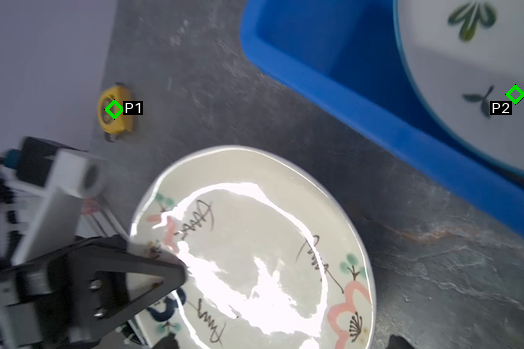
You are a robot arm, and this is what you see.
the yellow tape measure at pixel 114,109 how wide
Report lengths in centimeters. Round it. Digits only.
6

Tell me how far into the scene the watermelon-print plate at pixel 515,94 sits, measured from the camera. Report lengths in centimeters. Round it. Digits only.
13

